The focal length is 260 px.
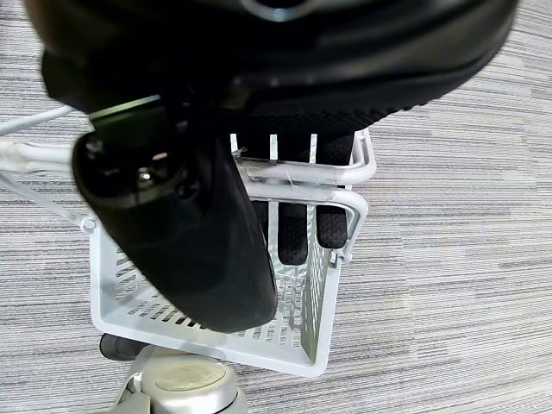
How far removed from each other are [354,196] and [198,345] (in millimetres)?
245

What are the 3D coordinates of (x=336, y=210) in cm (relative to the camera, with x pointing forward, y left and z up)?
(11.4, -2.7, 0.2)

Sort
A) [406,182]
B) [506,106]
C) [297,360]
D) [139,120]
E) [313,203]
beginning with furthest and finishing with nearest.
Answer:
[506,106]
[406,182]
[297,360]
[313,203]
[139,120]

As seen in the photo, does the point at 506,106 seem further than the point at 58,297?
Yes

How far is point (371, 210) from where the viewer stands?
2.227ft

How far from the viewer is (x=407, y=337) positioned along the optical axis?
0.634 m

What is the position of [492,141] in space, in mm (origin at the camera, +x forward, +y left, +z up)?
(807, -668, 223)

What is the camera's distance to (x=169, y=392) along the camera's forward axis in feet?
0.839

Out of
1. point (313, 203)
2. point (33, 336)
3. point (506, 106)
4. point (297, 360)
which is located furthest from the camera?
point (506, 106)

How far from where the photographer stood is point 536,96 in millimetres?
890

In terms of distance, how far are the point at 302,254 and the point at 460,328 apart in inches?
29.88

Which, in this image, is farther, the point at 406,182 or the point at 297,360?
the point at 406,182

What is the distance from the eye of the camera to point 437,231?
2.316ft

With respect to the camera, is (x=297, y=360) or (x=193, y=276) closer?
(x=193, y=276)

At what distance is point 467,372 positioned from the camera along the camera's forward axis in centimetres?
64.8

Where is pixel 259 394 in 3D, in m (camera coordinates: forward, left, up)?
(0.548, 0.035, -0.377)

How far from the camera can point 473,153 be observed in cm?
78.2

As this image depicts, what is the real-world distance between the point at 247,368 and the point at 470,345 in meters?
0.564

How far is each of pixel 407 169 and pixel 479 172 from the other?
243mm

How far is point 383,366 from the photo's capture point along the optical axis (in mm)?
610

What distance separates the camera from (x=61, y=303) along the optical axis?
20.12 inches

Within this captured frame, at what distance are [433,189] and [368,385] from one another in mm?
528

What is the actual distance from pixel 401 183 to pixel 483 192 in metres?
0.267
